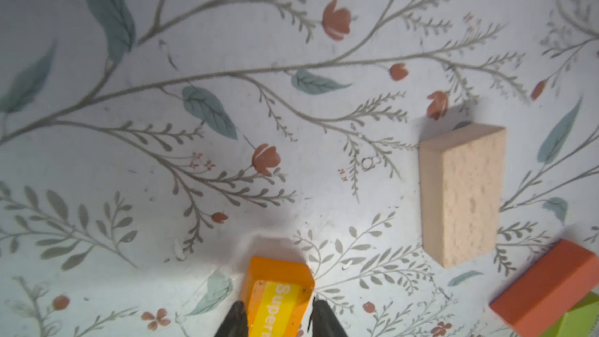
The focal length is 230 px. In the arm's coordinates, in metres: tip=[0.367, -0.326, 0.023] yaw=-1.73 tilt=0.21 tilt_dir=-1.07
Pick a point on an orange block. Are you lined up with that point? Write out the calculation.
Orange block: pixel (542, 285)
Spot straight below the gripper: (278, 302)
Error right in the image ≈ 0.165 m
Error up in the image ≈ -0.023 m, after correcting for the viewing angle (in raw pixels, the point is above the landing spot)
Image right, in the arm's axes = (cos(yaw), sin(yaw)) = (cos(-1.73), sin(-1.73)) = (-0.159, -0.987)
Image up, in the arm's axes = (-sin(yaw), cos(yaw)) = (0.987, -0.159)
Move = error right * image right + error up * image up = 0.165 * (-0.159, -0.987) + (-0.023) * (0.987, -0.159) = (-0.049, -0.159) m
Target = tip + move = (0.367, -0.326) + (-0.049, -0.159) = (0.318, -0.485) m
Distance to move = sqrt((-0.049)^2 + (-0.159)^2) = 0.166 m
Lined up (within 0.02 m)? 0.166 >= 0.02, so no
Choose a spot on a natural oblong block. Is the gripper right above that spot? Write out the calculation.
Natural oblong block: pixel (463, 156)
Spot straight below the gripper: (278, 302)
Error right in the image ≈ 0.077 m
Error up in the image ≈ 0.057 m
Image right, in the arm's axes = (cos(yaw), sin(yaw)) = (cos(-1.73), sin(-1.73)) = (-0.159, -0.987)
Image up, in the arm's axes = (-sin(yaw), cos(yaw)) = (0.987, -0.159)
Move = error right * image right + error up * image up = 0.077 * (-0.159, -0.987) + 0.057 * (0.987, -0.159) = (0.044, -0.085) m
Target = tip + move = (0.367, -0.326) + (0.044, -0.085) = (0.411, -0.411) m
Distance to move = sqrt(0.044^2 + (-0.085)^2) = 0.096 m
Lined up (within 0.02 m)? 0.096 >= 0.02, so no
